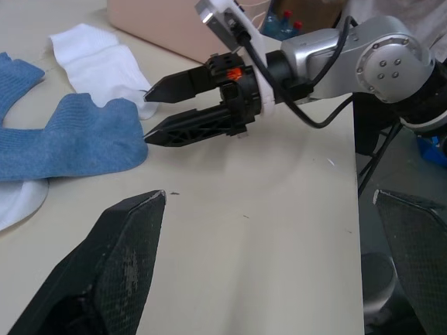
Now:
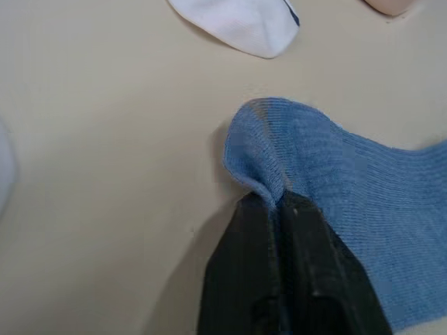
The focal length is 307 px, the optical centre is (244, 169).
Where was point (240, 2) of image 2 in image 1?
[121, 94]
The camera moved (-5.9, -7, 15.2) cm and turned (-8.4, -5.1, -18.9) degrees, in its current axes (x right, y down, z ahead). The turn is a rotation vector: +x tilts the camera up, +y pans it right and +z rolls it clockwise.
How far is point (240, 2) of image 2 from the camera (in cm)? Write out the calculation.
Match in image 1: (121, 94)
Lens distortion: small
Corrected for the turn = (121, 94) rotated by (8.4, 5.1, 18.9) degrees = (184, 15)
Parallax in x = 184 - 240 = -56 px
Pixels from centre = 184 - 244 = -60 px
Depth = (focal length * move right - pixels from centre * move ahead) / parallax = (307 * (-5.9) - (-60) * 15.2) / (-56) = (-1811.3 - (-912)) / (-56) = -899.3 / (-56) = 16.1 cm
